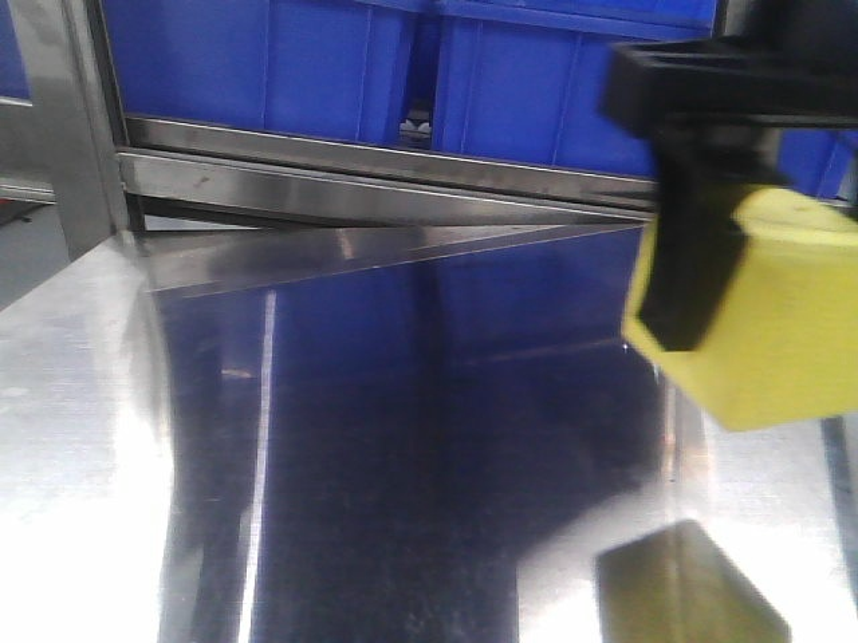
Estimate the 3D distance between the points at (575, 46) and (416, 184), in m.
0.213
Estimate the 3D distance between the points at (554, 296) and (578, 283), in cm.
3.1
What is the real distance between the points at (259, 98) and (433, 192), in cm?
20.9
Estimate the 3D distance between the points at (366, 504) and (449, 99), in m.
0.520
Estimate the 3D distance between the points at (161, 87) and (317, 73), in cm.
16.7
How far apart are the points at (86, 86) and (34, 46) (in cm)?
5.2
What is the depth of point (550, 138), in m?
0.704
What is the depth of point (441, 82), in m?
0.706
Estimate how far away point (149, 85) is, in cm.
69.6
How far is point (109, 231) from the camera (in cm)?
65.8
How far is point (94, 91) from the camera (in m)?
0.610
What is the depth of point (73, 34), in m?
0.592
